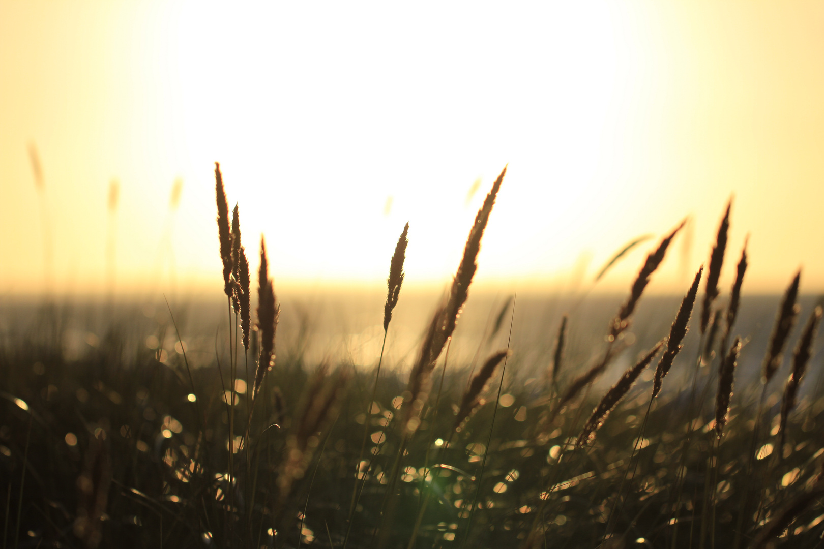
Input: Set the gripper width for the grass seed head at <464, 272>: how wide is it? No need to be exact.
Output: 16 millimetres.
Input: What length does the grass seed head at <464, 272> have? No need to be exact.
Output: 190 millimetres.
